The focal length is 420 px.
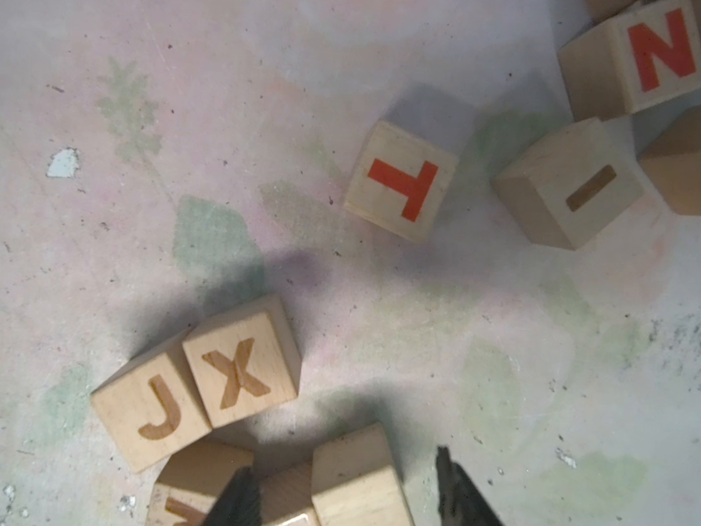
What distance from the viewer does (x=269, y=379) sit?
0.140m

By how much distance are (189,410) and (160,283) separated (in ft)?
0.158

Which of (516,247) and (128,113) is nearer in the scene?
(128,113)

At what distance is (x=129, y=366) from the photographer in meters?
0.143

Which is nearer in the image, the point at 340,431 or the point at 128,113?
the point at 128,113

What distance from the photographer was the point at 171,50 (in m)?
0.150

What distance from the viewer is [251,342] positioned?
0.138 meters

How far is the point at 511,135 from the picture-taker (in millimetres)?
166

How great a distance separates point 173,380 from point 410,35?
14.2cm

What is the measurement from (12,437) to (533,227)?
21.5 cm

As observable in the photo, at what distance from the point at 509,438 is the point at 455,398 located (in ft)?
0.093

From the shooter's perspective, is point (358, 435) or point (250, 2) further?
point (358, 435)

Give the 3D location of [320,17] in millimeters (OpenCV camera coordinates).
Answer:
(-11, -86, 153)

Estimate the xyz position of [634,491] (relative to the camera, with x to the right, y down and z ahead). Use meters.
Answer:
(0.122, 0.091, 0.193)

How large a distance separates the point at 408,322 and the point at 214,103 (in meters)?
0.109

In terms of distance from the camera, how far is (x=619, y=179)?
5.57 inches

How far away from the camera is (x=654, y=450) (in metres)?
0.191

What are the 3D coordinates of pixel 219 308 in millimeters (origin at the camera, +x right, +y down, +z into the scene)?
(-51, 16, 165)

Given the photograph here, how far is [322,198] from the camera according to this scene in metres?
0.162

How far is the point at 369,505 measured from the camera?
150mm

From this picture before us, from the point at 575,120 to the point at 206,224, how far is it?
149mm
